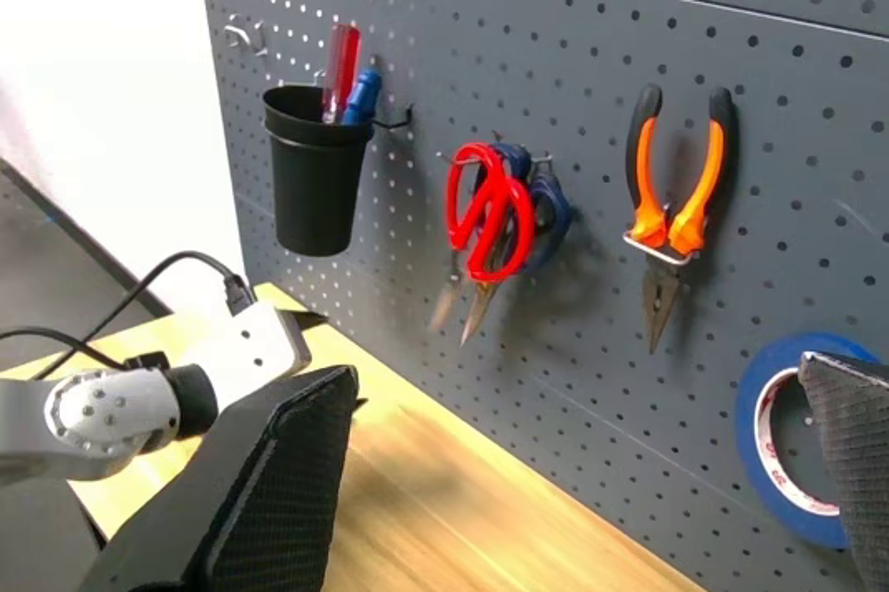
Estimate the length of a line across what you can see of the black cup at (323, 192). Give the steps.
True size ≈ 13.3 cm
Edges: (316, 86), (327, 253)
Size in the image = √((327 - 316)² + (253 - 86)²) = 167 px
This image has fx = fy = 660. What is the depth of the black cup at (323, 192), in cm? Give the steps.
Depth = focal length × true size / size in the image = 660 × 13.3 / 167 = 52.6 cm
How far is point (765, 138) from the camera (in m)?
0.349
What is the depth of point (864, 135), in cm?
31.7
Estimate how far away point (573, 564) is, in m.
0.516
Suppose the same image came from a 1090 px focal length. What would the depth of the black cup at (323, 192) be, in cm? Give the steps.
Depth = focal length × true size / size in the image = 1090 × 13.3 / 167 = 86.8 cm
